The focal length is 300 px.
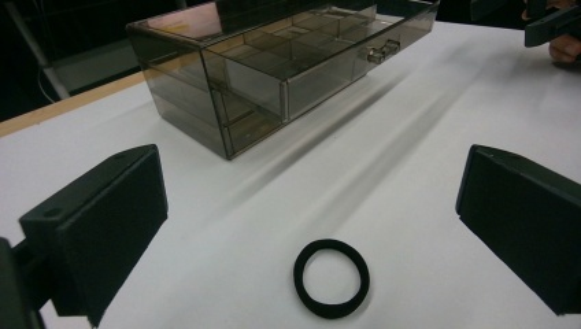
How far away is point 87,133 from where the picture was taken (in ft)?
1.097

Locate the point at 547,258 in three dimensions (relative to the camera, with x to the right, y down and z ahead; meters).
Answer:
(0.058, 0.021, 0.066)

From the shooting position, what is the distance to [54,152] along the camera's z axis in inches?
12.14

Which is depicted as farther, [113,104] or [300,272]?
[113,104]

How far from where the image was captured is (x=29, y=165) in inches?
11.58

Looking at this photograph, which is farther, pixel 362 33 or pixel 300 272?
pixel 362 33

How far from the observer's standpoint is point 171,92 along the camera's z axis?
0.286m

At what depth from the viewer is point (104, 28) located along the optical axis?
4.865 ft

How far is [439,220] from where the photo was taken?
208 mm

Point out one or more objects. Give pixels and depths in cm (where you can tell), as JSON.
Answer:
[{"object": "small handle", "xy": [380, 52], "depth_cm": 23.9}, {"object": "ring", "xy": [299, 278]}]

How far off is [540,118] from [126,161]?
367mm

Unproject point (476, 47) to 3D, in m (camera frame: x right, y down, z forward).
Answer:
(0.284, -0.180, 0.451)

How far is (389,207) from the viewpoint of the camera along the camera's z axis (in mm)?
220

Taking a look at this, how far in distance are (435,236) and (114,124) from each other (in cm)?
35.1

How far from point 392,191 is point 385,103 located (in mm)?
143

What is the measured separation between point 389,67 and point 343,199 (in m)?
0.267

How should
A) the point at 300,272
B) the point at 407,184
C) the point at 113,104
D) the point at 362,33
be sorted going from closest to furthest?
the point at 300,272 → the point at 407,184 → the point at 362,33 → the point at 113,104

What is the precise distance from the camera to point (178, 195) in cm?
24.7
